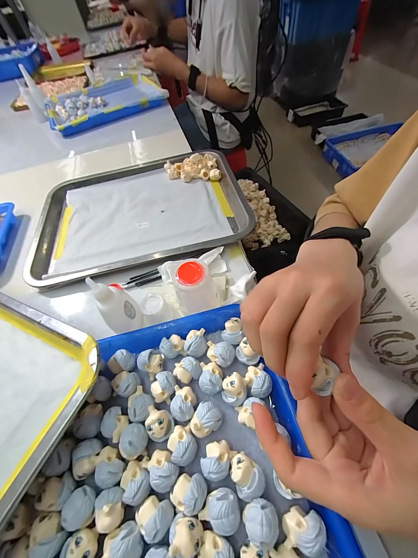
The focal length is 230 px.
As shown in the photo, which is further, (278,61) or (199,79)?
(278,61)

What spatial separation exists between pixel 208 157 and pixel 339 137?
1.692 meters

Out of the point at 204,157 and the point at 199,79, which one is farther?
the point at 199,79

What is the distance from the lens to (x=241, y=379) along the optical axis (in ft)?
0.683

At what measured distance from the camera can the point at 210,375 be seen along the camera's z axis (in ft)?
0.703

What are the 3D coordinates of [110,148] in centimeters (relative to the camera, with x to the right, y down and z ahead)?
(-23.9, -31.5, 54.8)

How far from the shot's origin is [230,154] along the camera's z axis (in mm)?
1011

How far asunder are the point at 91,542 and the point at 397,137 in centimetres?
43.8

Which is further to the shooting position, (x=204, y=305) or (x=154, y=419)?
(x=204, y=305)

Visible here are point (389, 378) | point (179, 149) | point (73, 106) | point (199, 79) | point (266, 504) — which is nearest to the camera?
point (266, 504)

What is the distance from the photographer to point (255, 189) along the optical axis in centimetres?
68.7

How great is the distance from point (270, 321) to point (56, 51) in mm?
1458

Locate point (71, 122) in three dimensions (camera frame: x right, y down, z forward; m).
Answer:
(-0.364, -0.414, 0.598)

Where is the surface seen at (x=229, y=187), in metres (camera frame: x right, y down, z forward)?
(0.038, -0.173, 0.426)

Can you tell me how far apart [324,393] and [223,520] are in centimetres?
11.6

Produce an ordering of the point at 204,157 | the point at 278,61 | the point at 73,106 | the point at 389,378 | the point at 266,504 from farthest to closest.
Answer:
the point at 278,61 > the point at 73,106 > the point at 204,157 > the point at 389,378 > the point at 266,504

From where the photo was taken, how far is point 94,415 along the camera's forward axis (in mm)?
213

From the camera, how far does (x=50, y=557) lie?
164 millimetres

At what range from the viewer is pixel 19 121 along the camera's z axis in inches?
28.81

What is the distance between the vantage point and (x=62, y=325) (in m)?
0.235

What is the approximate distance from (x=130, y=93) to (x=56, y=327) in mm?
855

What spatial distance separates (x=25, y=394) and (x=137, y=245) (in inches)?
9.01

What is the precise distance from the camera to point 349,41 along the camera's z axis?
1.871 metres
